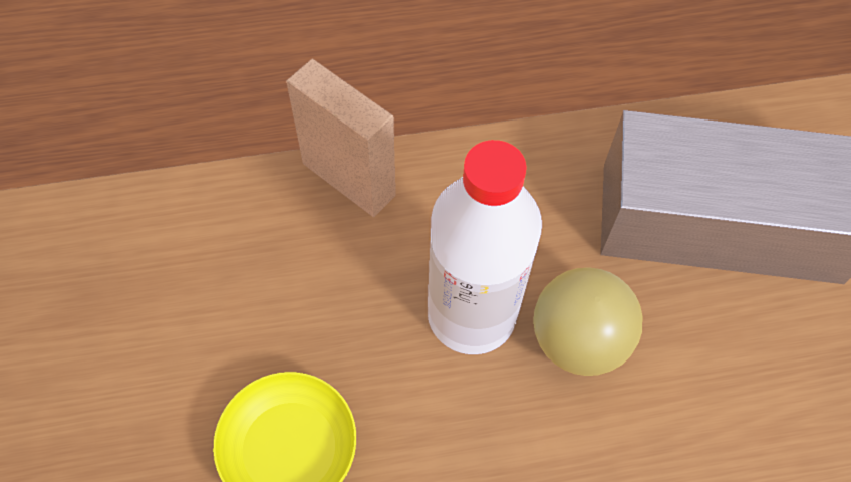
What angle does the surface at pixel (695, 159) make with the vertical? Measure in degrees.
About 90°.
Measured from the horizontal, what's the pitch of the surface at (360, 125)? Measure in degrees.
About 1°.
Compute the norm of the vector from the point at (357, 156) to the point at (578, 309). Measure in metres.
About 0.168 m.
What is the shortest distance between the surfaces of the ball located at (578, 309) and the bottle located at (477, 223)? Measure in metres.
About 0.009 m.
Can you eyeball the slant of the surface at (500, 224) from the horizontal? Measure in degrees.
About 65°.
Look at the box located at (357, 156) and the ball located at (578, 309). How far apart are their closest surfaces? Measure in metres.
About 0.130 m.
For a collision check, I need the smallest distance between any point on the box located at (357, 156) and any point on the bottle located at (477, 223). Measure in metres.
About 0.068 m.
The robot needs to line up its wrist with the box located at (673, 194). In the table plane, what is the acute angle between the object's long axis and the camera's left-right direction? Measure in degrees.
About 7°.
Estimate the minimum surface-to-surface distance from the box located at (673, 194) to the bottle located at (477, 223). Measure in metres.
About 0.070 m.
